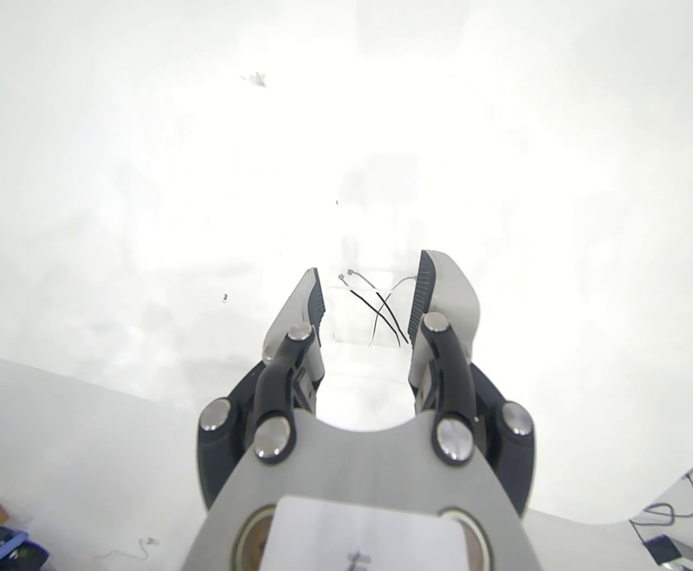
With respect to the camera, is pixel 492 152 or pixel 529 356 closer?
pixel 492 152

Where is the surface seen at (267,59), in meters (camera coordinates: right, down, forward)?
(-0.071, -0.149, 0.174)

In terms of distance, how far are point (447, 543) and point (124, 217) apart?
34.3cm

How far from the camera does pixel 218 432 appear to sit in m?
0.06

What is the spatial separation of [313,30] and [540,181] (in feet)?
0.62

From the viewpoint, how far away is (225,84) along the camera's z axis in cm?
18.4

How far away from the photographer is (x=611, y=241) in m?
0.18

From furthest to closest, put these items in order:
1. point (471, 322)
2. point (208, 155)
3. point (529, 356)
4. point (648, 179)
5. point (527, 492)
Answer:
point (529, 356)
point (208, 155)
point (648, 179)
point (471, 322)
point (527, 492)

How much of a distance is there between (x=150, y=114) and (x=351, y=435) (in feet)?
0.93

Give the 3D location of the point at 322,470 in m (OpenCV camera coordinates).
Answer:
(-0.010, 0.046, 0.054)

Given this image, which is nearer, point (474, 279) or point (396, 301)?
point (474, 279)

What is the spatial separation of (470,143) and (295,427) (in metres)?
0.20

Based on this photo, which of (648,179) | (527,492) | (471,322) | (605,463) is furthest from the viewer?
(605,463)

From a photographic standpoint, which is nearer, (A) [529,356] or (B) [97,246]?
(A) [529,356]

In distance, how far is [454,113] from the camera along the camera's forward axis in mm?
168

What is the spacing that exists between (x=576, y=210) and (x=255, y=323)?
1.027 ft

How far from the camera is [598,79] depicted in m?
0.15

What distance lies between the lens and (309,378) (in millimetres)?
82

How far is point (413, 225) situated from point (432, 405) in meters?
0.15

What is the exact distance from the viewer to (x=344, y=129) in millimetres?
183

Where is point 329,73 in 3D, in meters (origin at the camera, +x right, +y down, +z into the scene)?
(-0.027, -0.137, 0.171)

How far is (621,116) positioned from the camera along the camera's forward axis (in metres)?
0.15

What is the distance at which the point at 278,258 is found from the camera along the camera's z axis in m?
0.23
